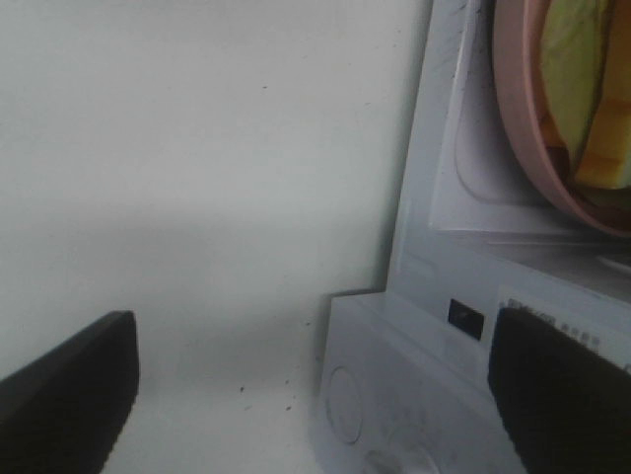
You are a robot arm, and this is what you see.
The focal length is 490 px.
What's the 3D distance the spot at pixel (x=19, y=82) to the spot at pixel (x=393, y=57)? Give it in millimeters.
185 mm
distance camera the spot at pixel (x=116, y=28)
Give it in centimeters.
22.0 cm
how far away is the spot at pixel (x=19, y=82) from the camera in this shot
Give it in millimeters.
209 mm
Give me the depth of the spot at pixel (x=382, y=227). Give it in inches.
11.7 in
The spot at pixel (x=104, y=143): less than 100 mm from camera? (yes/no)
no
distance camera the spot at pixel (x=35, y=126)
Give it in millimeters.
214 mm
